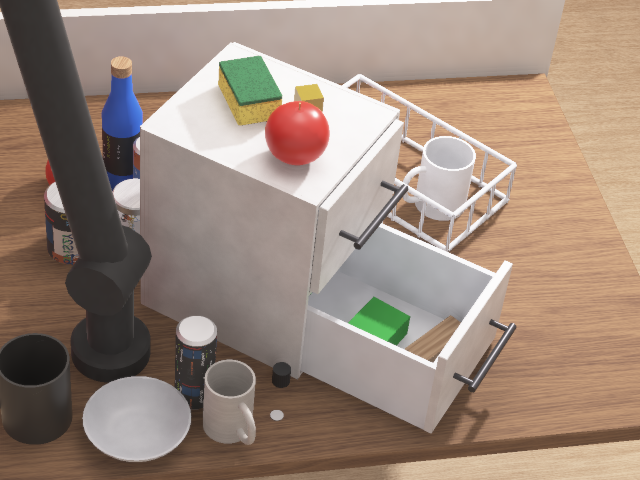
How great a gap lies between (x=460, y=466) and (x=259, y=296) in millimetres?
1254

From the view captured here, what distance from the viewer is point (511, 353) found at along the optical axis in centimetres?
209.4

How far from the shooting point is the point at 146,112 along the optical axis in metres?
2.41

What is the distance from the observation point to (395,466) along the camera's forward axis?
3.08 m

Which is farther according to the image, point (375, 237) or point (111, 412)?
point (375, 237)

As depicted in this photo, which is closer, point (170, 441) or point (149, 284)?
point (170, 441)

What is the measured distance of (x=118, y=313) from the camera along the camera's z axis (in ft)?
6.34

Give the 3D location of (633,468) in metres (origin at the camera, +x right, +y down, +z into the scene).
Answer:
(0.662, 0.483, 3.124)

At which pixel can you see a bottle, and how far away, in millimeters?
(120, 123), 2167 millimeters

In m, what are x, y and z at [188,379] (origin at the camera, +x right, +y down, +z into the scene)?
(-0.171, 0.182, 1.927)

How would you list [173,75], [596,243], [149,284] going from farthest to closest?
[173,75] > [596,243] > [149,284]

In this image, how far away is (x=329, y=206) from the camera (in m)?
1.82

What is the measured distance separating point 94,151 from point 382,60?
841mm

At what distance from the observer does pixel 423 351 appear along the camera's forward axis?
6.689ft

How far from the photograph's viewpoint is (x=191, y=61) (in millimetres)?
2435

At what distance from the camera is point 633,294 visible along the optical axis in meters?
2.20

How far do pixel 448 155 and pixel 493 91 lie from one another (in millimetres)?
285

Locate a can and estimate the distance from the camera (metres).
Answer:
(194,357), 1.896 metres

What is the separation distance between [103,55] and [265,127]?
646mm
